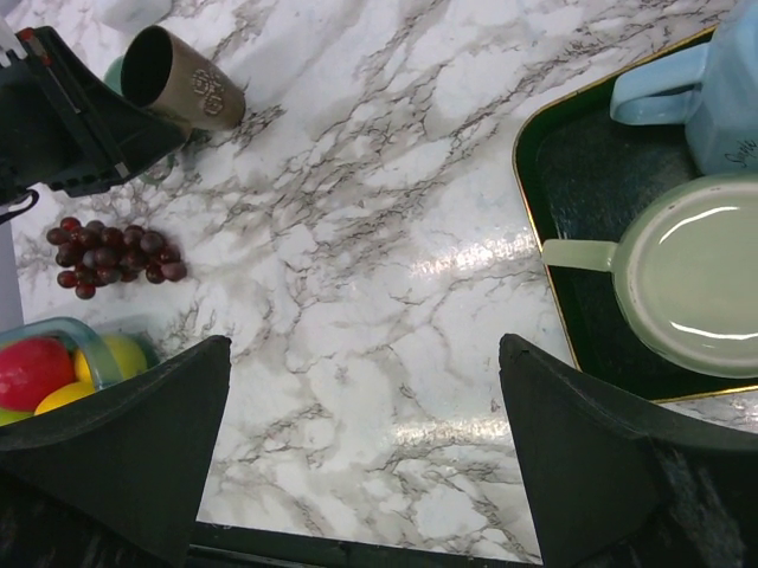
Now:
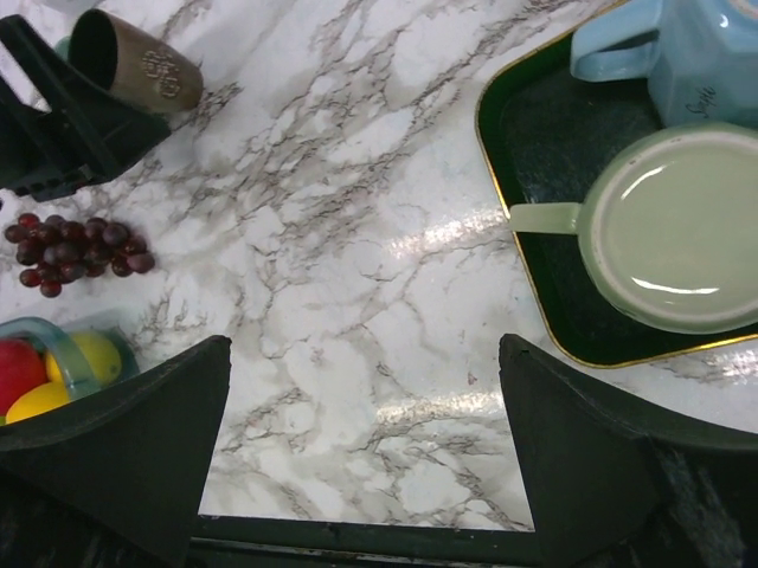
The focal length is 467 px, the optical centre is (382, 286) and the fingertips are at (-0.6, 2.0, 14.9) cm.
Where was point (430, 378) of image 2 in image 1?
[453, 402]
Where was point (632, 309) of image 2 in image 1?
[663, 348]
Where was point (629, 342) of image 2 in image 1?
[656, 381]
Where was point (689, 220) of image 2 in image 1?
[727, 267]
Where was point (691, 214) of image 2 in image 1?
[728, 261]
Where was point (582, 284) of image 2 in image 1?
[611, 320]
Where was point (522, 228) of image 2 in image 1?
[555, 263]
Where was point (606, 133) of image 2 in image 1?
[642, 174]
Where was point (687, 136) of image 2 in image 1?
[726, 186]
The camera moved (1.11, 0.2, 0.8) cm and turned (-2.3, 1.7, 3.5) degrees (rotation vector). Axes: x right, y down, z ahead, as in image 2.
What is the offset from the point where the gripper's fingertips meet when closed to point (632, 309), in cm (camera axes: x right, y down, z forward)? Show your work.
Match in image 1: (663, 348)
Lens distortion: small, but the parallax is too slight for a reliable depth
Estimated depth ≈ 18.7 cm
Right of the camera = (x − centre x) × depth / focal length = (632 − 382) × 18.7 / 467 = 10.0 cm
Down from the camera = (y − centre y) × depth / focal length = (309 − 286) × 18.7 / 467 = 0.9 cm
Offset = (right, down, depth) − fingertips = (10.0, 0.9, 18.7) − (-0.6, 2.0, 14.9) = (10.6, -1.1, 3.8) cm
Between the fingers? no
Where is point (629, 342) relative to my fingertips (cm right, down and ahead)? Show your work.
Match in image 1: (656, 381)
Lens distortion: small
With the camera's turn undone = (656, 381) rotated by (2.3, -1.7, -3.5) degrees = (641, 344)
Shift in x = 641 − 629 = 12 px
Pixels from centre = 641 − 382 = 259 px
Depth = (focal length × move right − pixels from centre × move ahead) / shift = (467 × 1.11 − 259 × 0.8) / 12 = (518.37 − 207.2) / 12 = 311.17 / 12 = 25.9 cm
Right of the camera ≈ 13.9 cm
Down from the camera ≈ 3.1 cm
Offset = (right, down, depth) − fingertips = (13.9, 3.1, 25.9) − (-0.6, 2.0, 14.9) = (14.5, 1.1, 11.0) cm
Between the fingers? no
